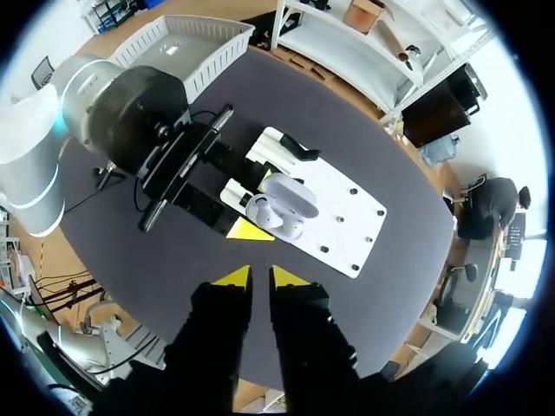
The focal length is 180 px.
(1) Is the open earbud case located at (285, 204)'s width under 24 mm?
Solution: no
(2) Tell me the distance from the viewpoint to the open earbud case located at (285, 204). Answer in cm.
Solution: ~13.6 cm
